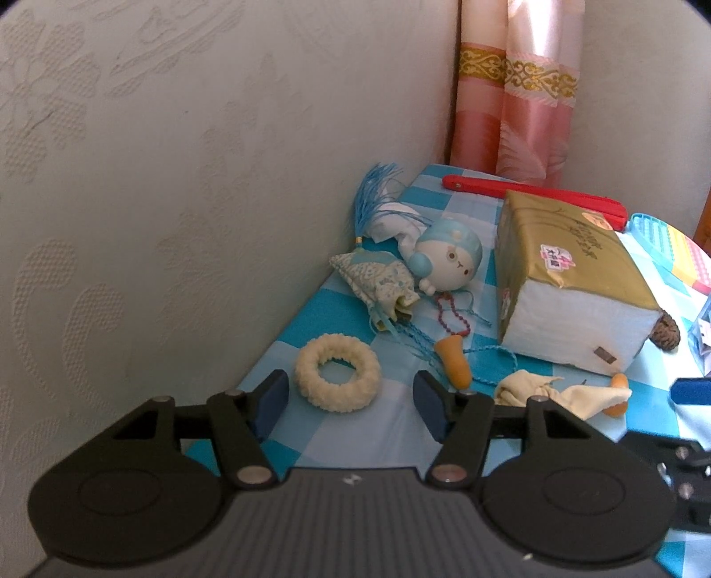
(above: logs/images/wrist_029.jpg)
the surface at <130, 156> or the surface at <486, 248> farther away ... the surface at <486, 248>
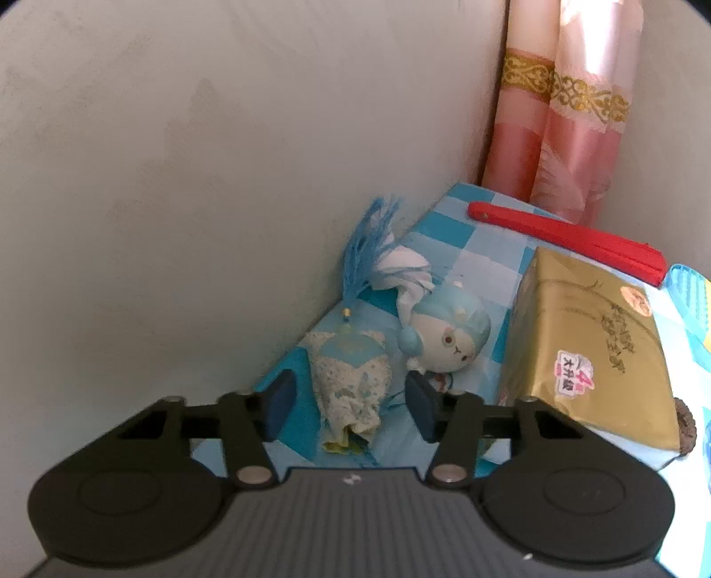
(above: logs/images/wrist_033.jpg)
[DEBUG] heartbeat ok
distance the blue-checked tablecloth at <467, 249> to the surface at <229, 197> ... 23.7 cm
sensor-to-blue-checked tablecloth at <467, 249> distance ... 29.6 cm
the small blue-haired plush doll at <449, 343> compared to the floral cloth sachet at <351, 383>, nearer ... the floral cloth sachet
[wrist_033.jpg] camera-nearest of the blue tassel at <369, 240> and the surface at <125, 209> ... the surface at <125, 209>
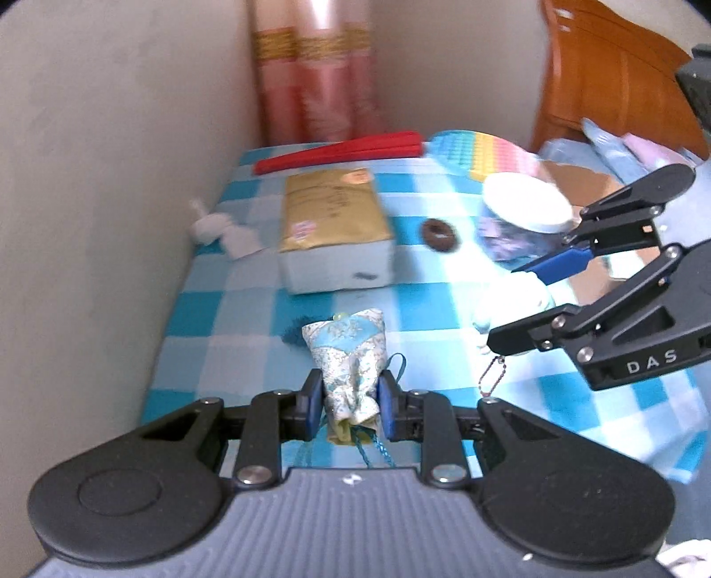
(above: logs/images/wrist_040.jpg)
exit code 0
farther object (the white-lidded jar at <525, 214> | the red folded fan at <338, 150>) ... the red folded fan
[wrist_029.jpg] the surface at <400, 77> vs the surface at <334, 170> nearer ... the surface at <334, 170>
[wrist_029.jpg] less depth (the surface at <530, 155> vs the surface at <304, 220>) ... the surface at <304, 220>
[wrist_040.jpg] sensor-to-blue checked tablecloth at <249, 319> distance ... 29.3 cm
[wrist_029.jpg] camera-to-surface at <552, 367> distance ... 17.3 cm
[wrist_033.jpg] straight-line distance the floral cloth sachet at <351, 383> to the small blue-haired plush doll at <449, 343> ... 5.7 cm
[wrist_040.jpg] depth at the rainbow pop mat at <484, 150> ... 51.4 cm
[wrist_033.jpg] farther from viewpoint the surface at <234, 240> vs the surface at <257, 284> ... the surface at <257, 284>
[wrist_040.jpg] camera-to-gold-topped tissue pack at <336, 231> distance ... 27.5 cm
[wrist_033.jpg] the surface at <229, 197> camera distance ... 11.6 cm
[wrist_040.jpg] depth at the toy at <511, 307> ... 15.7 cm
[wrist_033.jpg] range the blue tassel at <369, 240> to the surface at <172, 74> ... 17.0 cm
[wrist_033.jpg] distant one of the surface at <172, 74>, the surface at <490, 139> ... the surface at <490, 139>
